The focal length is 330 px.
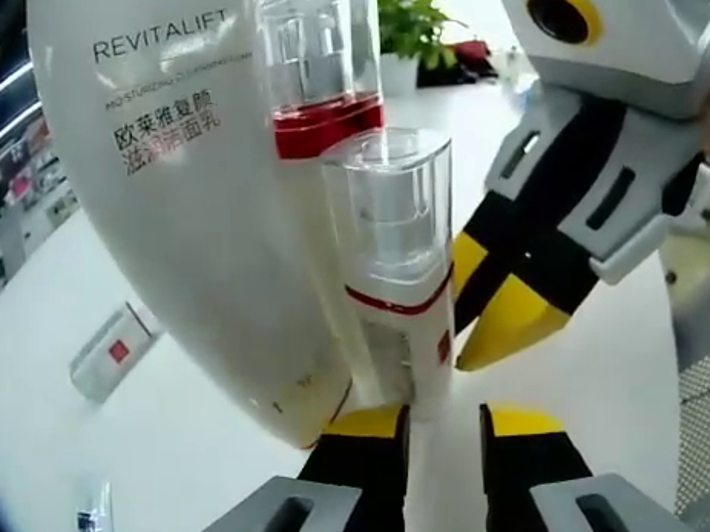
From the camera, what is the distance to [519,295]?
0.100 metres

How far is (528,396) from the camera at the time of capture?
132 millimetres

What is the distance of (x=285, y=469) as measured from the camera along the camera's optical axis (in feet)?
0.423

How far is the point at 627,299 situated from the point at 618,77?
15.7 cm

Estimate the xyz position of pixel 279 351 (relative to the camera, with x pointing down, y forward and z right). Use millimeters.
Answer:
(23, 87, -22)

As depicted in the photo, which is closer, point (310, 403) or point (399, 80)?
point (310, 403)

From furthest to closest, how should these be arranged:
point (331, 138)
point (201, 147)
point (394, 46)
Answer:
point (394, 46), point (331, 138), point (201, 147)

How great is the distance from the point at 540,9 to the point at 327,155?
3.35 inches

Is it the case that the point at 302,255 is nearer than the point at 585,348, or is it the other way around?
the point at 302,255

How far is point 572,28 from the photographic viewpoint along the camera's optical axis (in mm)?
65

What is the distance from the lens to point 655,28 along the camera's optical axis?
4.0 centimetres

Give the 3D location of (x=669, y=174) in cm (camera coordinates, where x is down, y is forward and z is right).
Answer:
(-3.0, 6.2, 9.5)

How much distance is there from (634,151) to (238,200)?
0.119m

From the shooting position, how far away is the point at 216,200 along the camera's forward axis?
62 millimetres

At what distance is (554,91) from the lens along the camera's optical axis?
105 mm

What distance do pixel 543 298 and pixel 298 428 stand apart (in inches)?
3.72

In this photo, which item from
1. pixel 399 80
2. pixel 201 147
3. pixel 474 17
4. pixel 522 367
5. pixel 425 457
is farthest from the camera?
pixel 474 17

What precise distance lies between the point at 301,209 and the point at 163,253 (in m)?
0.041

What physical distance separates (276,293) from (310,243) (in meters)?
0.018

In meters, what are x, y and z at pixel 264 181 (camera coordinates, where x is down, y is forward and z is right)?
(-0.020, 0.074, -0.022)

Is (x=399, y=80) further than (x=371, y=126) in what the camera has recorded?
Yes

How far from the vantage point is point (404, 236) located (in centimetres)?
7.9

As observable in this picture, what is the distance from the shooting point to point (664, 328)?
12.9 centimetres
